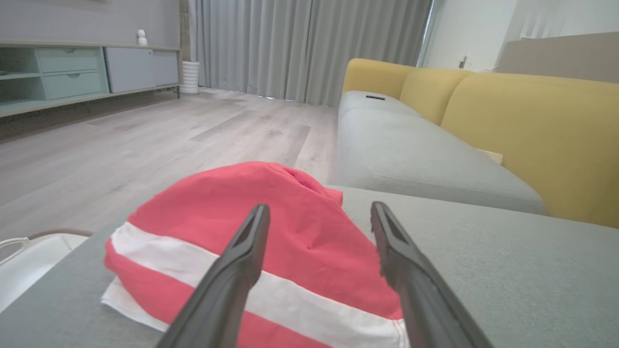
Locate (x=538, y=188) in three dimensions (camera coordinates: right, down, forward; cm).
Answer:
(72.9, 4.4, 76.8)

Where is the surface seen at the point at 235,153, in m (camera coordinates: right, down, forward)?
(-0.450, -0.128, 1.606)

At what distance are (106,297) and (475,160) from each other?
3.222ft

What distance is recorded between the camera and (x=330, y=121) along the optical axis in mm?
2795

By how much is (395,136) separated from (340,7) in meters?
3.092

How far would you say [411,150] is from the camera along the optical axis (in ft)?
2.701

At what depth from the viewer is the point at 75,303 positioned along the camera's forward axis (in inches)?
8.69

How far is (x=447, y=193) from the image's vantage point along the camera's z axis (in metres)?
0.667

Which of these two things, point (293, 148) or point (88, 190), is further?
point (293, 148)

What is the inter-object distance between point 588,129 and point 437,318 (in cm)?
95.2

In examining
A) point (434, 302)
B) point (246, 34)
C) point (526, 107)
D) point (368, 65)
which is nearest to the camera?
point (434, 302)

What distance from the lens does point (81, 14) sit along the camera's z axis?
6.445 ft

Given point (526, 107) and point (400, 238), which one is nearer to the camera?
point (400, 238)

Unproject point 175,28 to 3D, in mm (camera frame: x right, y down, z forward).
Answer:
(-1590, -1731, 3127)

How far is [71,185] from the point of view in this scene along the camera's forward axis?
41.36 inches

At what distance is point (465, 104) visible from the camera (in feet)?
4.458

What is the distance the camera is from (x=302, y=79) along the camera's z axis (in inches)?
145.64

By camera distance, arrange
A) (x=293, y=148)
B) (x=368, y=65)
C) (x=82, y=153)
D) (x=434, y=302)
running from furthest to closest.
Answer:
(x=368, y=65)
(x=293, y=148)
(x=82, y=153)
(x=434, y=302)

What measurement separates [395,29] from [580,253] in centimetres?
368.4

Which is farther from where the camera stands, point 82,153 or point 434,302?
point 82,153

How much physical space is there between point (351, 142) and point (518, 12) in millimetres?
1509

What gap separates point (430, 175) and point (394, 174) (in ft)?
0.344

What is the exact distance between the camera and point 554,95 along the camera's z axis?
2.626ft
